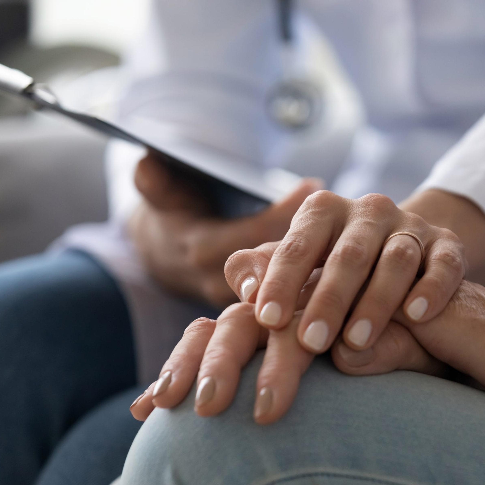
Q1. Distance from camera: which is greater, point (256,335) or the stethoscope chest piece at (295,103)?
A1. The stethoscope chest piece at (295,103), by depth.

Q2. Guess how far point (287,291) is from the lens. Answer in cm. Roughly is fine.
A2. That's 29 centimeters.

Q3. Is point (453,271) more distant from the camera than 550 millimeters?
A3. No

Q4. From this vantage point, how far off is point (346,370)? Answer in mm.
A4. The depth is 288 millimeters.

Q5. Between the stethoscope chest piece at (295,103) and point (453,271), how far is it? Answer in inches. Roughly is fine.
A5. My estimate is 16 inches.

